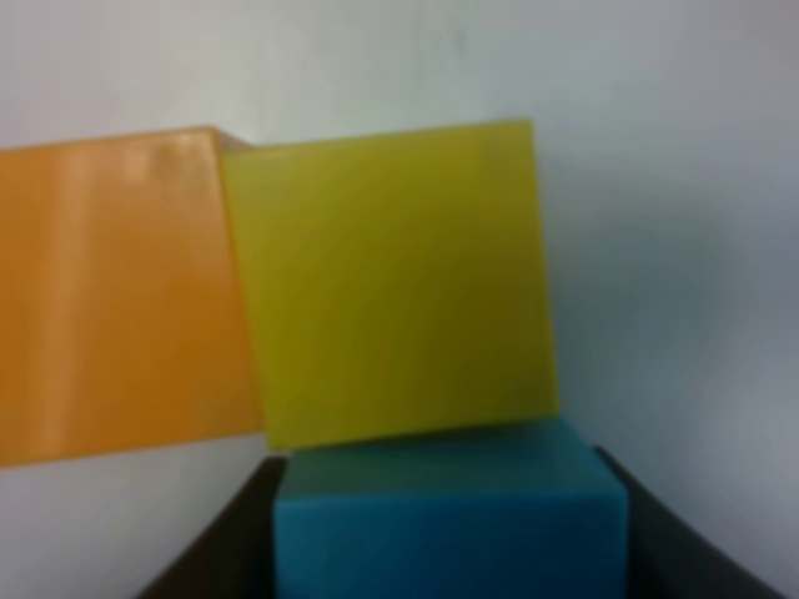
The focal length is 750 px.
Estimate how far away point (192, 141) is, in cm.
9.6
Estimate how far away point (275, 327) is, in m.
0.09
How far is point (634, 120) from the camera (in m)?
0.14
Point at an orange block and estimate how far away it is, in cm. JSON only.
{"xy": [120, 301], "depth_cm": 9.8}
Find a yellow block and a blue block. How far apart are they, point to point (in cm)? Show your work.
Yellow block: at (393, 282), depth ~ 9.5 cm
Blue block: at (450, 529), depth ~ 8.9 cm
Gap across the image ~ 3.0 cm
Depth gap = 9.5 - 8.9 = 0.6 cm
Distance = sqrt(gap across the image**2 + depth gap**2) = sqrt(3.0**2 + 0.6**2) = 3.1 cm
